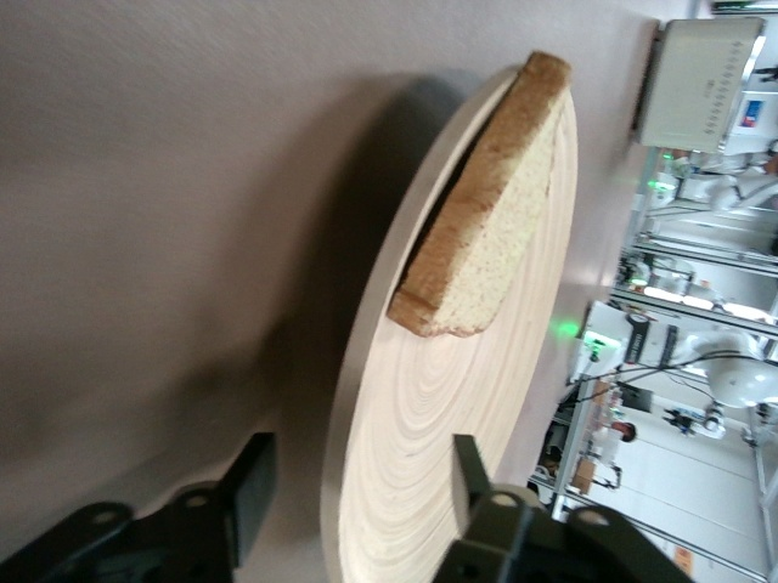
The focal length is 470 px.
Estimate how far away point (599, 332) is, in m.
1.188
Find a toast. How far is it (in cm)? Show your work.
Pixel: (486, 243)
Endpoints: (429, 335), (560, 60)
Span in pixels = √((560 - 429)² + (335 - 60)²) = 305 px
Real span ≈ 11.8 cm
Depth = focal length · real span / span in pixels = 470 · 11.8 / 305 = 18.2 cm
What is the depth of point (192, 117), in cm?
12.5
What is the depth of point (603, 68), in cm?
59.1
